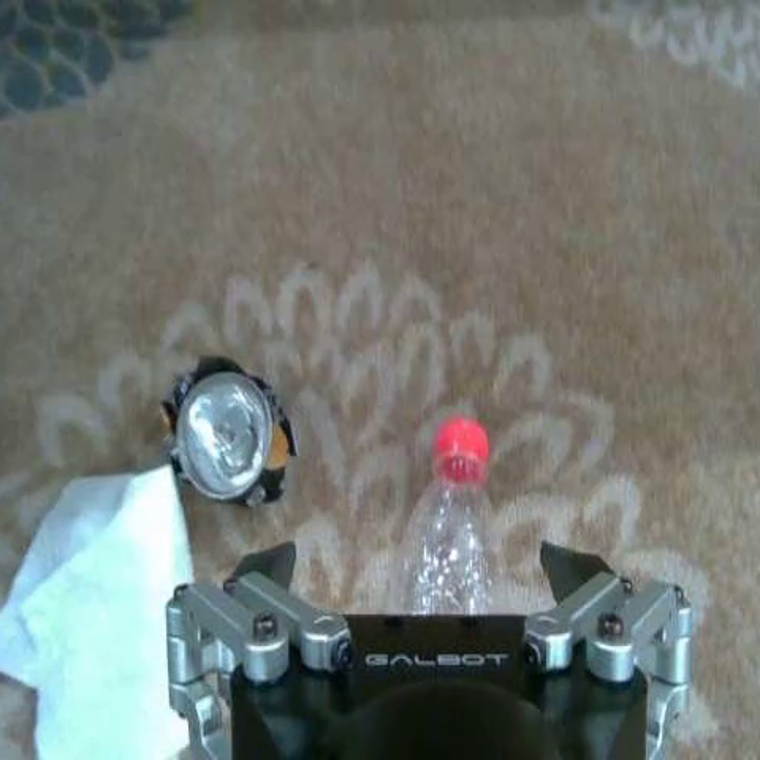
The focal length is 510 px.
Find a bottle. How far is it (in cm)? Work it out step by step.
Position in the image: (459, 497)
Endpoints: (414, 516), (485, 516)
Size in the image = 485 - 414 = 71 px
True size ≈ 4.1 cm
Distance = focal length · true size / size in the image = 510 · 4.1 / 71 = 29.5 cm
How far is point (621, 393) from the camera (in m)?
0.357
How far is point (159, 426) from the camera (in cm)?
33.1
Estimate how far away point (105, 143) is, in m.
0.437
